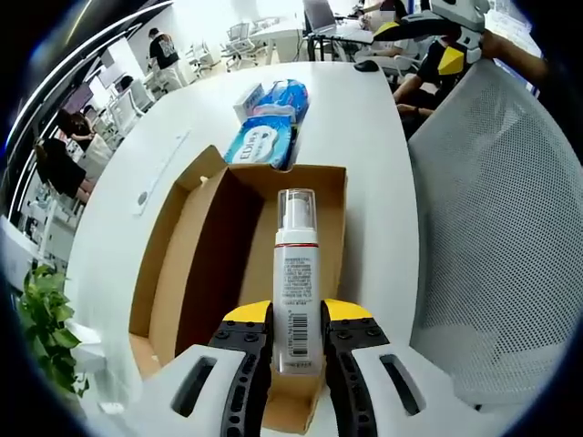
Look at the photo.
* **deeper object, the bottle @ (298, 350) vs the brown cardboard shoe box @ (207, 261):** The brown cardboard shoe box
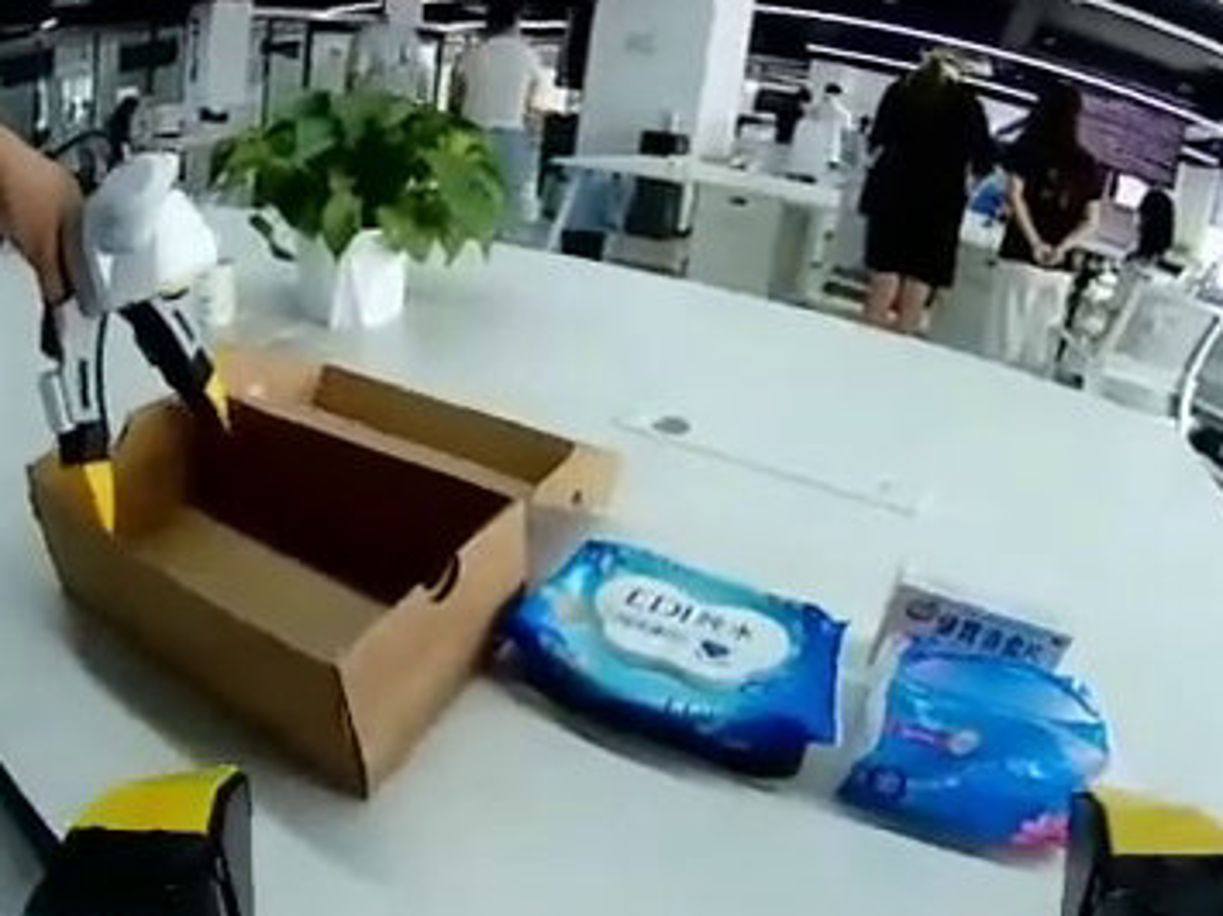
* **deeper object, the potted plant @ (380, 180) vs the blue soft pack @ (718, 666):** The potted plant
